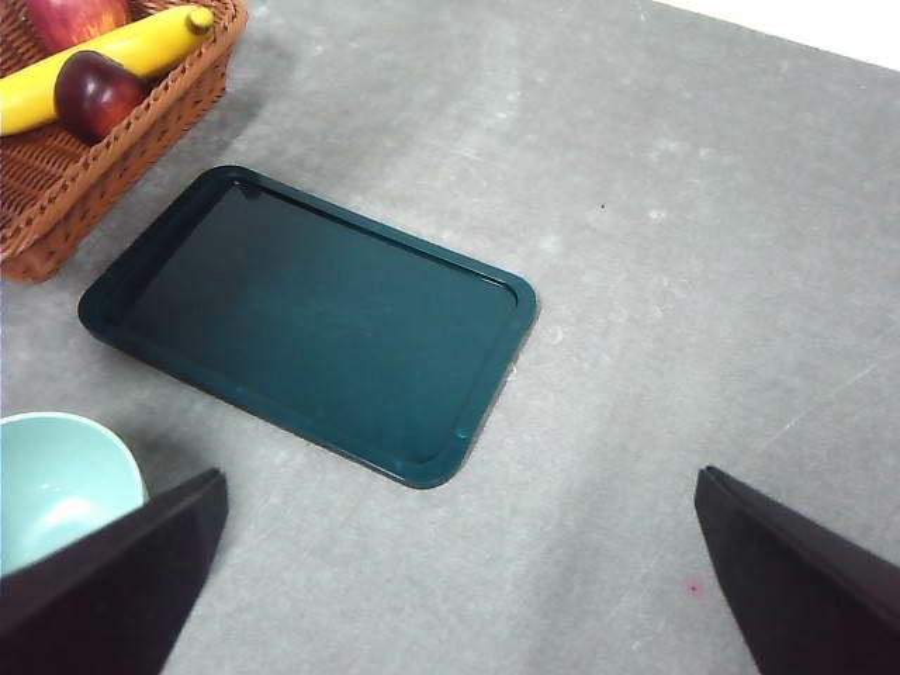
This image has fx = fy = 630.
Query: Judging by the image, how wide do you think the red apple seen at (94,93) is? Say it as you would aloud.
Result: Two inches
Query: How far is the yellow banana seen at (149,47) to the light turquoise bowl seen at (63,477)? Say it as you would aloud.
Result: Twelve inches
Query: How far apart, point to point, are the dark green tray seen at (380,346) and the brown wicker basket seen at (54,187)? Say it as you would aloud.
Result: Nine inches
